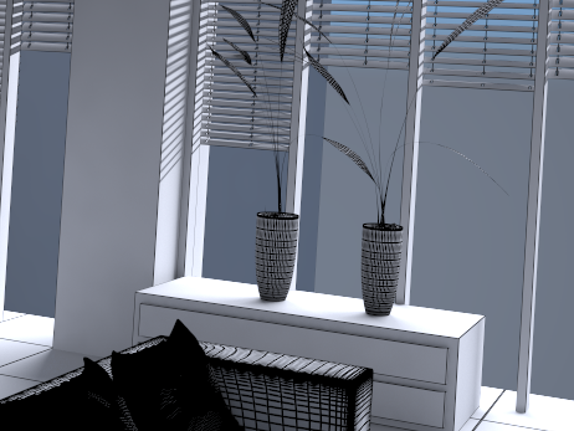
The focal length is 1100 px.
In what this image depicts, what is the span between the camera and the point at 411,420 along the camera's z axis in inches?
203

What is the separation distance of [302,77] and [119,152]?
1.08 metres

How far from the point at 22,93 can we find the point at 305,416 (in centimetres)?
961

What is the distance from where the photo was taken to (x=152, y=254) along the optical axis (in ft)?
19.6

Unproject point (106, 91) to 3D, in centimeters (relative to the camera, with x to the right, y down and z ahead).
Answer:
(-99, -68, 600)

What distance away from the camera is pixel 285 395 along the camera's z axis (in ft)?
13.0

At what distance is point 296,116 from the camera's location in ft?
19.3

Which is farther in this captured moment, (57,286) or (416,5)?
(57,286)

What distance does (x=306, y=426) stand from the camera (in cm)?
394

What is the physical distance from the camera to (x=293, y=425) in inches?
156

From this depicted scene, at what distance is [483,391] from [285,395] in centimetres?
223

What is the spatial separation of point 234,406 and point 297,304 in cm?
159

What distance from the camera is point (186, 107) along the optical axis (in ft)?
20.1

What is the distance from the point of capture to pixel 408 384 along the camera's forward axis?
518 centimetres

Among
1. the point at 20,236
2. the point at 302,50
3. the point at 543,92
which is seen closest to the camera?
the point at 543,92

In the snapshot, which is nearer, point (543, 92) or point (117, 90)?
point (543, 92)

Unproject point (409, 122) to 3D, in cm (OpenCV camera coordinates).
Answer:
(63, -48, 565)

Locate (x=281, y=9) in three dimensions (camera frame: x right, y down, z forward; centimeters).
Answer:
(-3, -104, 544)

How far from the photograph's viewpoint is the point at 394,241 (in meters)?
5.36

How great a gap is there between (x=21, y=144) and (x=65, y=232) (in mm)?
7010

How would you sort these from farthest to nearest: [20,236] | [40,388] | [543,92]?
[20,236]
[543,92]
[40,388]

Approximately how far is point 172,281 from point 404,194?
1348 millimetres

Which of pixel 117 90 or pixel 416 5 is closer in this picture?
pixel 416 5
